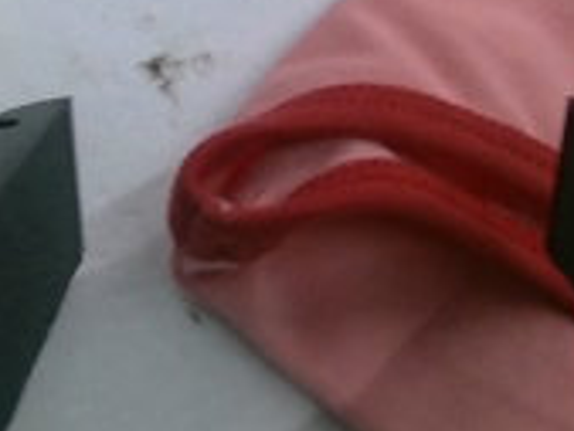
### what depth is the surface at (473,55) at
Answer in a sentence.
The photo places the surface at (473,55) at a depth of 134 mm.

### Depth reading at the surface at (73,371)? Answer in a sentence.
Along the camera's viewing axis, the surface at (73,371) is 96 mm out.

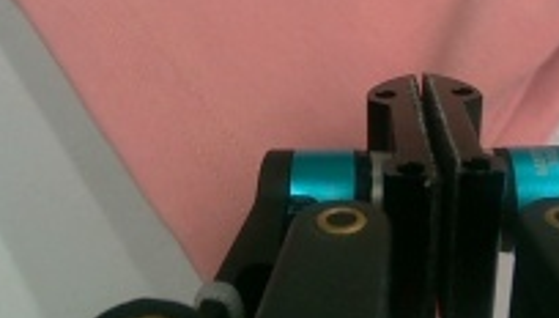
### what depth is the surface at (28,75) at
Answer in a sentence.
The photo places the surface at (28,75) at a depth of 162 mm.

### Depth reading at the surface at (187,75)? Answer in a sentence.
Along the camera's viewing axis, the surface at (187,75) is 140 mm out.

